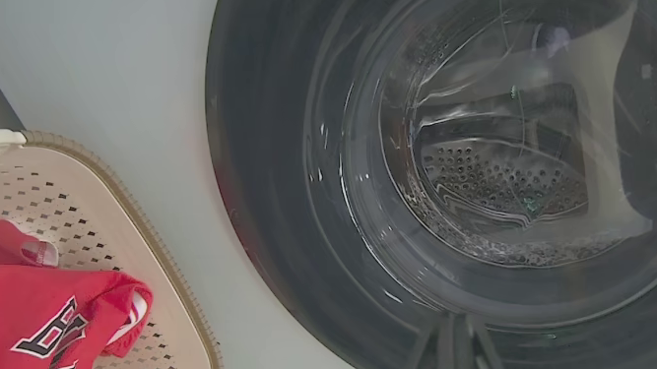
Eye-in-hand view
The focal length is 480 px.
Straight-line distance, the surface at (378, 275) to the surface at (101, 291): 21.4 cm.
In this image, the depth of the surface at (101, 291) is roughly 40.8 cm.
The real-world distance between the surface at (222, 153) and the surface at (279, 57) is approximately 7.6 cm.
The depth of the surface at (230, 237) is 42.9 cm.
The camera sees the surface at (203, 352) at a depth of 44.4 cm.
From where the picture was taken, the surface at (222, 153) is about 36.1 cm away.
